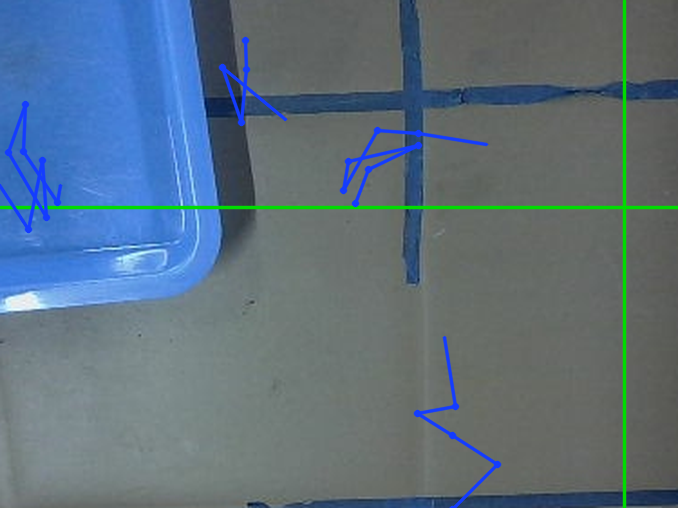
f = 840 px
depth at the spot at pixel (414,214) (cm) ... 46.4
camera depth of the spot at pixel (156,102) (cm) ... 45.5
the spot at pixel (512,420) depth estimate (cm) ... 48.9
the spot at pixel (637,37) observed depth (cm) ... 43.9
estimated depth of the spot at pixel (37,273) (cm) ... 47.0
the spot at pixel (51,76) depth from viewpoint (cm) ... 45.4
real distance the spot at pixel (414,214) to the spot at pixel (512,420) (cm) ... 13.6
